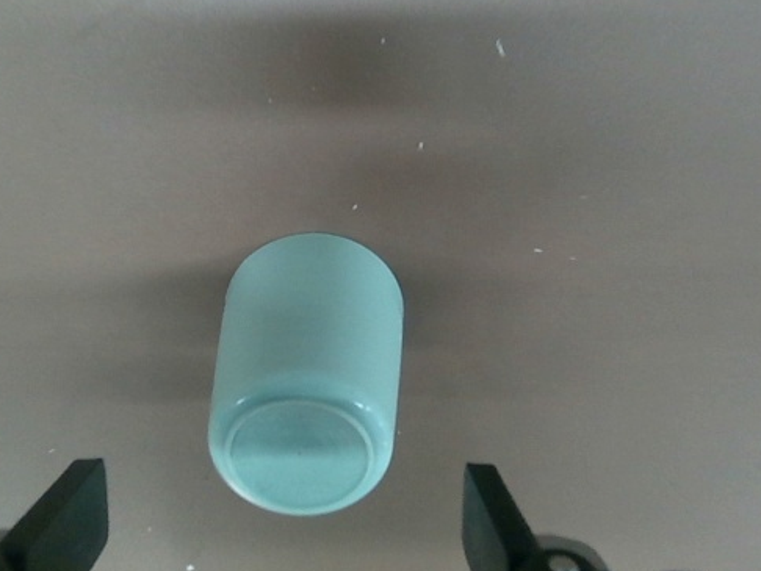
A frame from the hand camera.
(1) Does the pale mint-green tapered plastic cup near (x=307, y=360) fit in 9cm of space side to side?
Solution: Yes
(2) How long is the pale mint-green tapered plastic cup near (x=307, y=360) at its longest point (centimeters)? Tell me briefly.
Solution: around 10.3cm
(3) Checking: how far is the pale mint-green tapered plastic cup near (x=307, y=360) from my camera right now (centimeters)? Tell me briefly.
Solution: Roughly 18.0cm.
